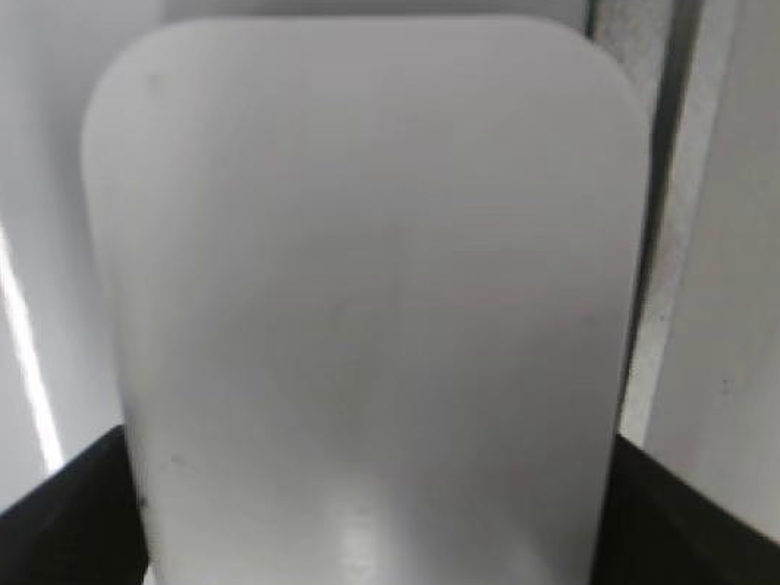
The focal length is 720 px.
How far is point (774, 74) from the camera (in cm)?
11.1
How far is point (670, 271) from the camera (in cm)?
12.7
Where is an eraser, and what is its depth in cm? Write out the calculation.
Location: (359, 359)
Edges: (116, 354), (623, 354)
Size in the image = 623 - 116 = 507 px
Actual size: about 6.6 cm
Distance from the camera = focal length * actual size / size in the image = 720 * 6.6 / 507 = 9.4 cm
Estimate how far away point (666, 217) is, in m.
0.122
